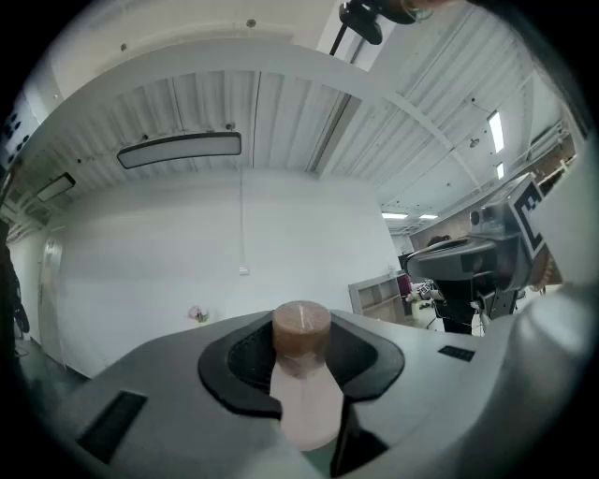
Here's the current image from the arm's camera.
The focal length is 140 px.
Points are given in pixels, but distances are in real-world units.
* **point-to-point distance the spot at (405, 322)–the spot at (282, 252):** 5.6 feet
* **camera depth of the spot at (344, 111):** 3.7 feet
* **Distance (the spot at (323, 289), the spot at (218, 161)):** 6.3 feet
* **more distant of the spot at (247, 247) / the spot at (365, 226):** the spot at (365, 226)
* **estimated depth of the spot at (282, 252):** 4.5 feet
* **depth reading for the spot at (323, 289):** 4.4 feet
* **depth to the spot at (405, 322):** 4.3 feet
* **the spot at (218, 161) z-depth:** 4.8 feet
